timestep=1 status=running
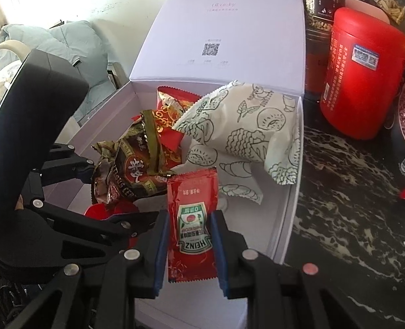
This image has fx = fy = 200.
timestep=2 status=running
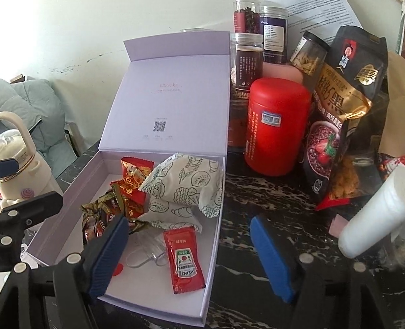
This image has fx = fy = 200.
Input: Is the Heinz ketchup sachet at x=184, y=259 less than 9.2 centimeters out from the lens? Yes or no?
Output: No.
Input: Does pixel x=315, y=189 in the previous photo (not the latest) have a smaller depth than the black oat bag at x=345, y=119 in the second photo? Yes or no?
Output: Yes.
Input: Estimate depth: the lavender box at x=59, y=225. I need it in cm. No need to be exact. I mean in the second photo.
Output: 23 centimeters.
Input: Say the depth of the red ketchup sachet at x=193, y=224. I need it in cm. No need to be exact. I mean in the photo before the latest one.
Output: 12 centimeters.
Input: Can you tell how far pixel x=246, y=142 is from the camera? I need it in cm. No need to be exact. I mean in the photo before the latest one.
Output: 14 centimeters.
